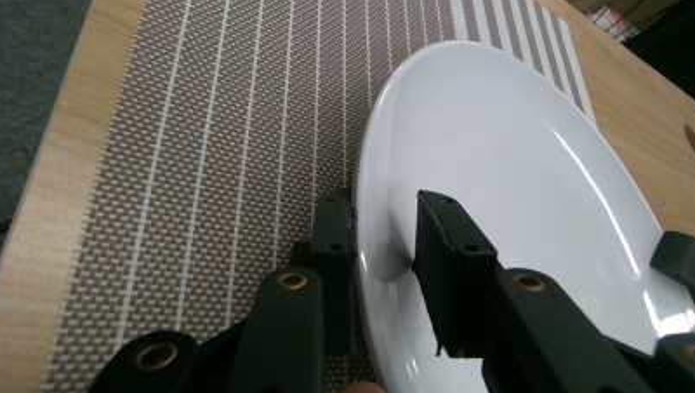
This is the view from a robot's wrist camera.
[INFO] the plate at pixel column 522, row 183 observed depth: 0.18 m
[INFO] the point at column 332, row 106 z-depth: 0.15 m
